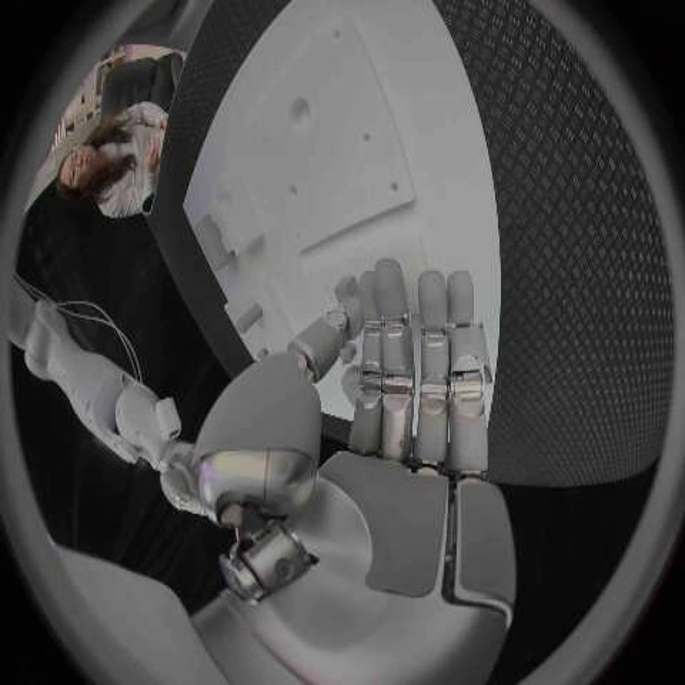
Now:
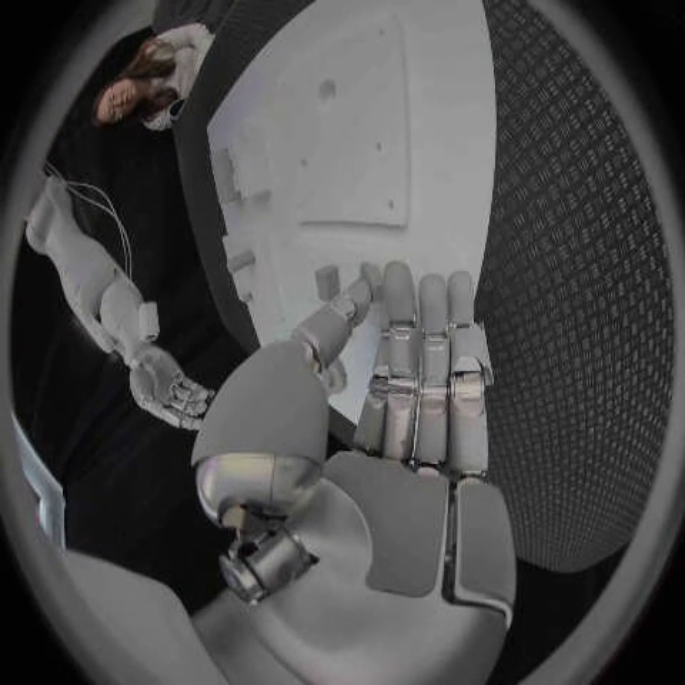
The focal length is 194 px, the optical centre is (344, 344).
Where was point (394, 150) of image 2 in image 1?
[382, 134]
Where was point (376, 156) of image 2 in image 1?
[365, 147]
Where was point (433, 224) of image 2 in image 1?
[439, 189]
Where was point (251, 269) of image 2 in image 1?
[260, 322]
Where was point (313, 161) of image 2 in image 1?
[301, 183]
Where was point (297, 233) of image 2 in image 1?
[301, 264]
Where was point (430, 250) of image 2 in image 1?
[443, 215]
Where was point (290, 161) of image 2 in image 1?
[277, 195]
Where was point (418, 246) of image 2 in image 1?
[431, 217]
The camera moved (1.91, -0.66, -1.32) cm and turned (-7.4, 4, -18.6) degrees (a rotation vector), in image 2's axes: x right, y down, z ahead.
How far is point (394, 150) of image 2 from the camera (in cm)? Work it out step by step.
Same point in image 1: (382, 134)
Lens distortion: too large to triangulate
Depth by eye ~ 9.0 cm
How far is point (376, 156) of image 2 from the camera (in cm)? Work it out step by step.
Same point in image 1: (365, 147)
Lens distortion: small
With the camera's turn undone = (365, 147) rotated by (7.4, -4, 18.6) degrees = (428, 111)
Shift in x = 428 - 376 = 52 px
Pixels from centre = 428 - 344 = 84 px
Depth = (focal length * move right - pixels from centre * move ahead) / shift = (194 * 1.91 - 84 * (-1.32)) / 52 = (370.54 - (-110.88)) / 52 = 481.42 / 52 = 9.3 cm
